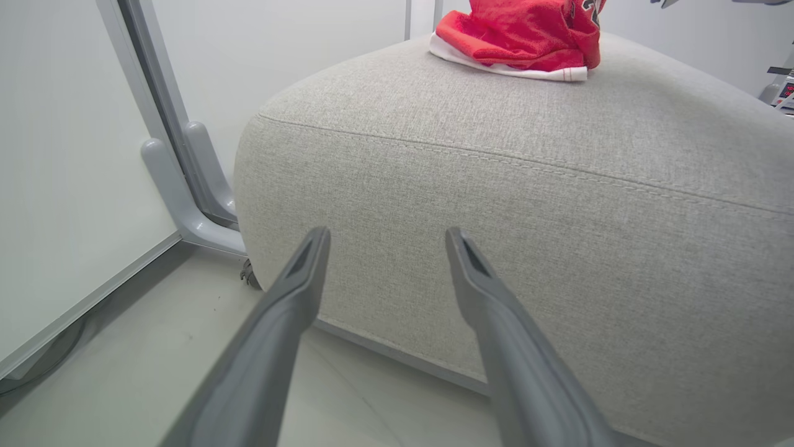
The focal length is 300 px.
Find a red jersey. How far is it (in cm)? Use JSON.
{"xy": [521, 36], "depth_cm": 26.1}
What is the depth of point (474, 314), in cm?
7.8
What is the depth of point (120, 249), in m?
0.446
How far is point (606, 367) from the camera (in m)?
0.223
